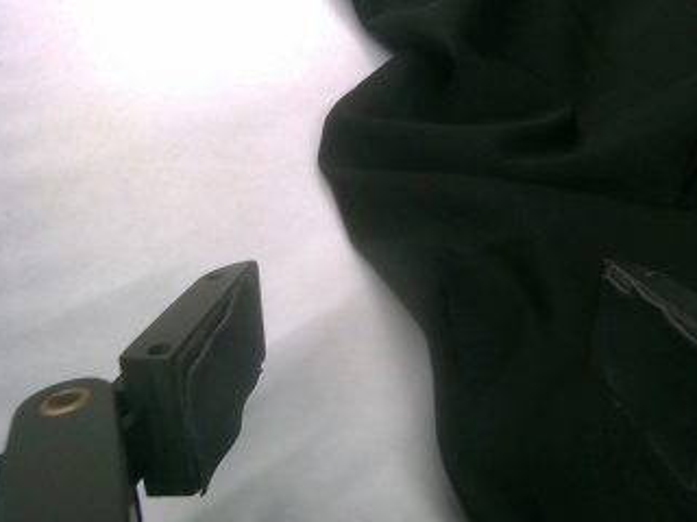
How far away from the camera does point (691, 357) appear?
6.3cm

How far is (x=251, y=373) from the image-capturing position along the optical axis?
9.5 cm

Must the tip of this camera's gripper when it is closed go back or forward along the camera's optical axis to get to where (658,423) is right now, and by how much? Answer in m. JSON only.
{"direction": "back", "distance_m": 0.042}

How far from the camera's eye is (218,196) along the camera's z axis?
5.74 inches

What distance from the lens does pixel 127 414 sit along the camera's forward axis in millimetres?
68

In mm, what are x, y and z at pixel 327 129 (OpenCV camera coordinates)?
(-6, -42, 152)

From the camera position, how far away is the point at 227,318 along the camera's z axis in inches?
3.36

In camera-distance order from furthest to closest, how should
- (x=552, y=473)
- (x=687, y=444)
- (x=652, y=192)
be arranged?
1. (x=652, y=192)
2. (x=552, y=473)
3. (x=687, y=444)

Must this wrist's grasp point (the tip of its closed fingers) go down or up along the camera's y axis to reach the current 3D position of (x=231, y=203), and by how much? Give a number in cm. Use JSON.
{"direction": "up", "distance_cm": 2.5}

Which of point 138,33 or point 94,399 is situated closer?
point 94,399

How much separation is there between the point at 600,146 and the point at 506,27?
61 mm

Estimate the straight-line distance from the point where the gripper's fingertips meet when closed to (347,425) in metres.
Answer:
0.040

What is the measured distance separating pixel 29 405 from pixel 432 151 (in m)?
0.112

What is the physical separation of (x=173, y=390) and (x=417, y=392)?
0.073 m

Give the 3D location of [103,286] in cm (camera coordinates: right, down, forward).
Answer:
(-6.6, 0.7, 13.2)

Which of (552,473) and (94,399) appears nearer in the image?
(94,399)

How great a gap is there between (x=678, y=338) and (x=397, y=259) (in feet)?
0.230

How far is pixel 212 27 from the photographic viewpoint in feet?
0.572

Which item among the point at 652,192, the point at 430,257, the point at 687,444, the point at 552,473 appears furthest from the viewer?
the point at 652,192

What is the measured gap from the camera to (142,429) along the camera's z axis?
68mm

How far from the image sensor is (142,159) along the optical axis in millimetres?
149

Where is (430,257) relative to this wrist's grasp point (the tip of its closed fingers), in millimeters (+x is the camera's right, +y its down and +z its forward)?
(4, -8, 10)

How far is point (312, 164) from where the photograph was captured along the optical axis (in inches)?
6.05

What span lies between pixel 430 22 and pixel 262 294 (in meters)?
0.109

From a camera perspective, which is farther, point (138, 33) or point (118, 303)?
point (138, 33)

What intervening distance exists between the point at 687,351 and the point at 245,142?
0.434ft

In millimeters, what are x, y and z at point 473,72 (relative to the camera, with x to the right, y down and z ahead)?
(43, -65, 160)
